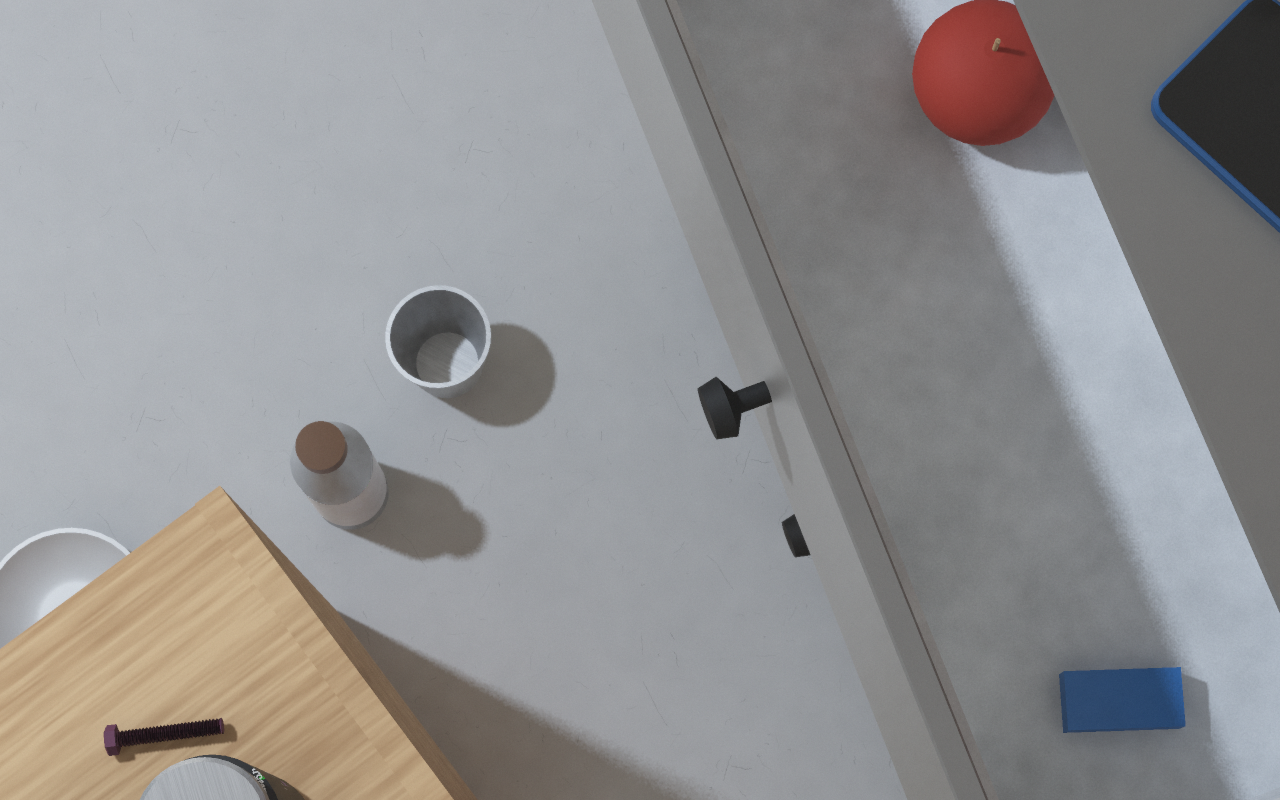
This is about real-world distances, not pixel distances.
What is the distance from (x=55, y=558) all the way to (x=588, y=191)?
0.431 meters

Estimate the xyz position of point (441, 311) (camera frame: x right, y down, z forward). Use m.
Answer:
(-0.131, -0.058, 1.612)

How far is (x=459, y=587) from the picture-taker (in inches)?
63.51

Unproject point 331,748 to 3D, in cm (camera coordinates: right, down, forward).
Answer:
(-14.4, 16.3, 114.7)

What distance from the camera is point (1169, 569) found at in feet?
3.669

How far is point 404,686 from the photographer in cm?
159.9

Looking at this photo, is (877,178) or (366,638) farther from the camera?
(366,638)

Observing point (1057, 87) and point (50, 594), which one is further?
point (50, 594)

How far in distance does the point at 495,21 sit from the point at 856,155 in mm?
593

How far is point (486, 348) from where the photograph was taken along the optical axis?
1569mm

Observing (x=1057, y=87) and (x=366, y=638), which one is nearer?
(x=1057, y=87)

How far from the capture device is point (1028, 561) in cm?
111.9

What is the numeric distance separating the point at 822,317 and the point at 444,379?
541mm

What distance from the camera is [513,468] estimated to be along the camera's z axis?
163.0 cm

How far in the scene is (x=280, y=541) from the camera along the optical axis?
63.79 inches

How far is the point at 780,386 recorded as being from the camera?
39.99 inches

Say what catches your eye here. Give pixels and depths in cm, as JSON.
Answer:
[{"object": "cup", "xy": [439, 340], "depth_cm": 164.5}, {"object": "bottle", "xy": [339, 474], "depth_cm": 149.4}]

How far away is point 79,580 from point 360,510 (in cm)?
19.9
